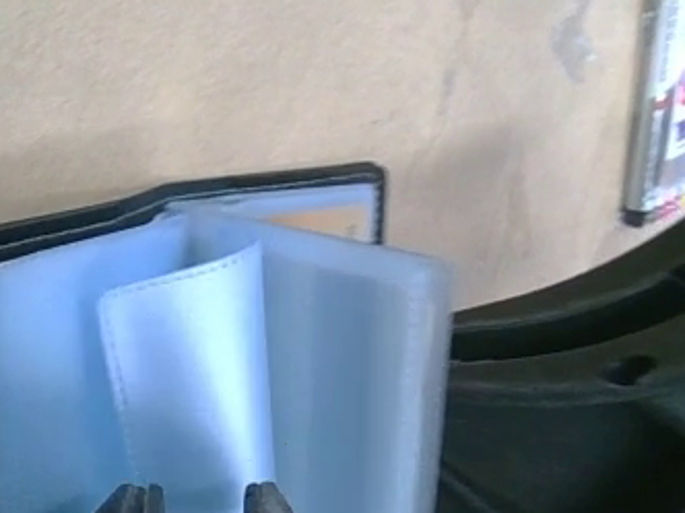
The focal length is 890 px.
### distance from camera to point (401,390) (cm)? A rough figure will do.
14

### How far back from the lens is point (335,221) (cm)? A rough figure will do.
22

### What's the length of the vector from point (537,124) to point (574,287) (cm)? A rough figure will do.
13

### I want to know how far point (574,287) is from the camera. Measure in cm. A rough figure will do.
20

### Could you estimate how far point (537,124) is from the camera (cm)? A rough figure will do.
32

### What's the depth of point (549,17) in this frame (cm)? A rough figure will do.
31

